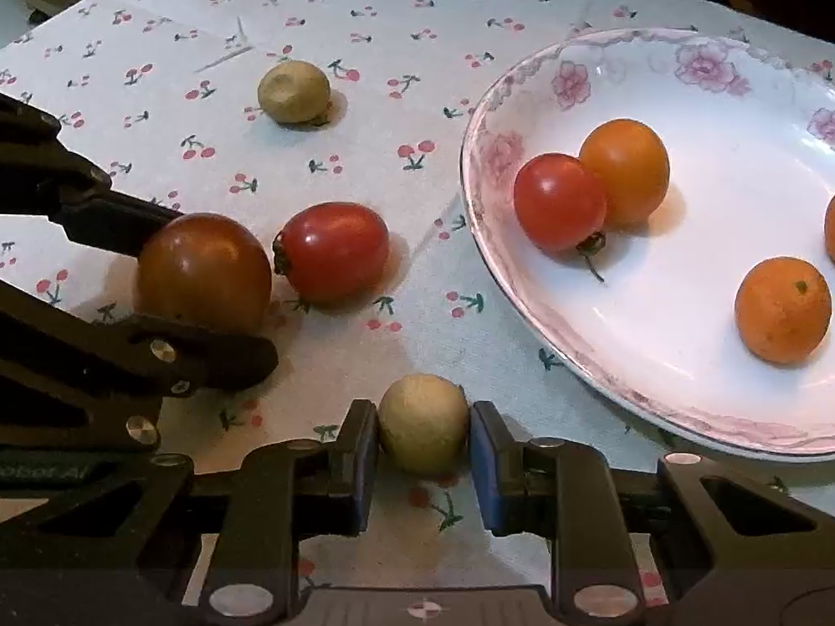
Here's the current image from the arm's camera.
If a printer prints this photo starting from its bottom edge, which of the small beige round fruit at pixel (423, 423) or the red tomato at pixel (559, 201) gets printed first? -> the small beige round fruit
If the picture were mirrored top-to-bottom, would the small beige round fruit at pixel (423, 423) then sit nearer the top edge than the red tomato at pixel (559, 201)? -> yes
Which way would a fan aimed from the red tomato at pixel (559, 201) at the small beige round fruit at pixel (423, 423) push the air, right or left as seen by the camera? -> left
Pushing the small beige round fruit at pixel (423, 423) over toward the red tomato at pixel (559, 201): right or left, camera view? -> right
